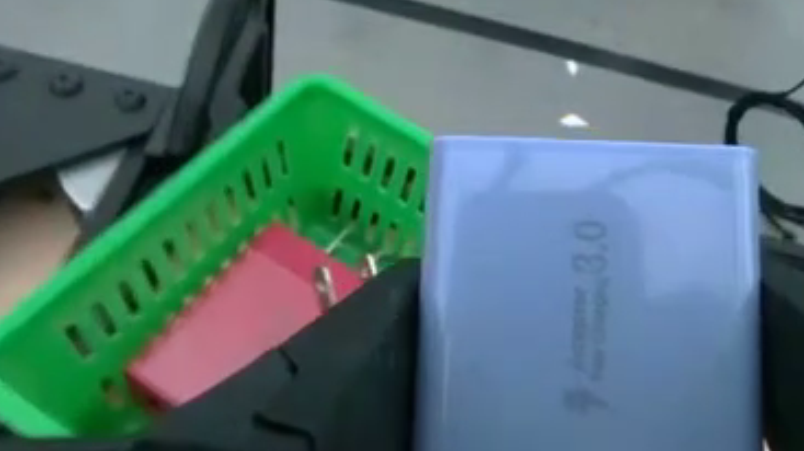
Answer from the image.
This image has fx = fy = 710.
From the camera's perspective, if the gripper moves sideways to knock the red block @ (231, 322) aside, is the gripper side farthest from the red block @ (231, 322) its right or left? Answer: Right.
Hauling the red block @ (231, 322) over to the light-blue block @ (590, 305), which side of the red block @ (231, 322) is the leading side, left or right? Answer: Right.
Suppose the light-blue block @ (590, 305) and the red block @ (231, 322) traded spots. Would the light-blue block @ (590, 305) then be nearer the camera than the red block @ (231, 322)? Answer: No.
